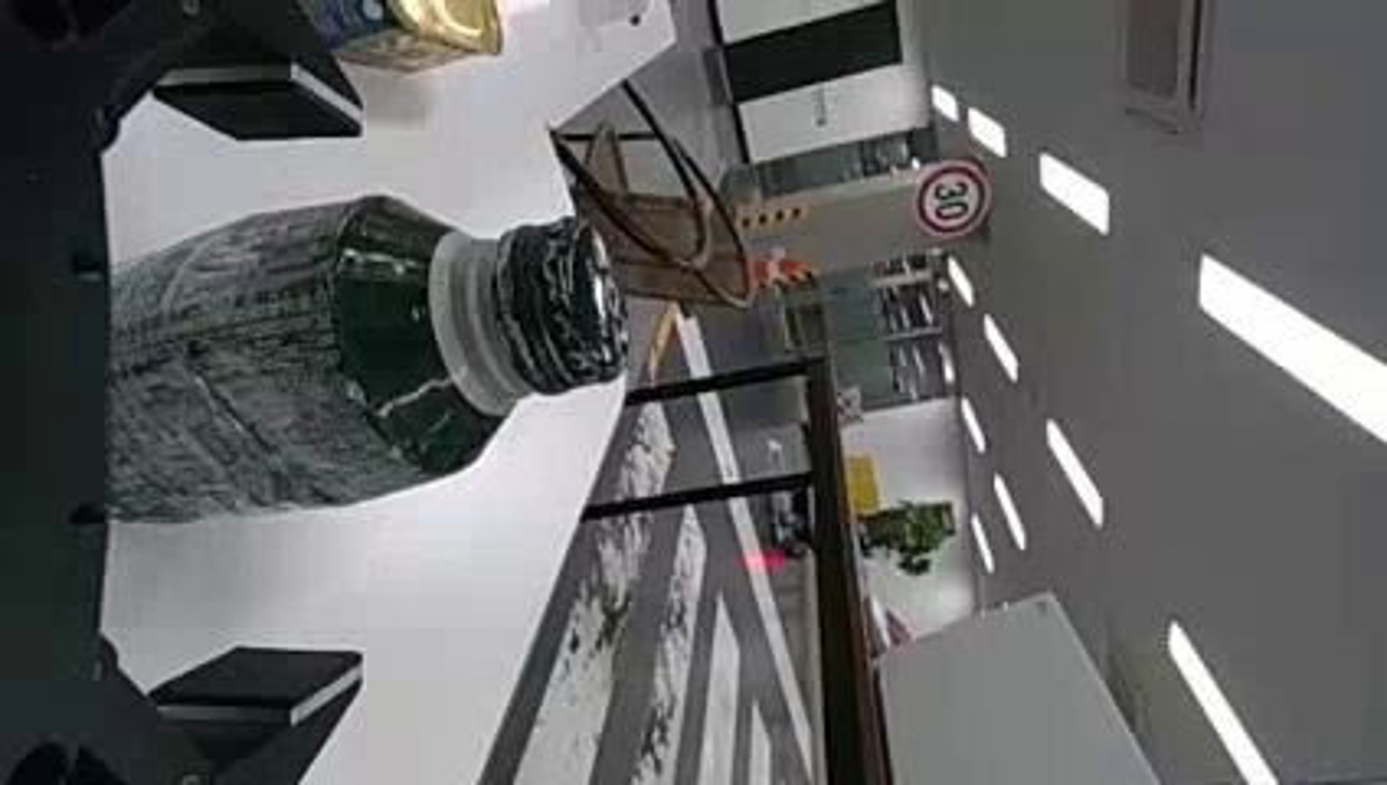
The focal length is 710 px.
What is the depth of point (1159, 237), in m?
3.770
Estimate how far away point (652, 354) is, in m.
3.656
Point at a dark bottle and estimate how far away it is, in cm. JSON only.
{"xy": [338, 335], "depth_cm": 13.6}
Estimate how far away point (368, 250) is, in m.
0.142
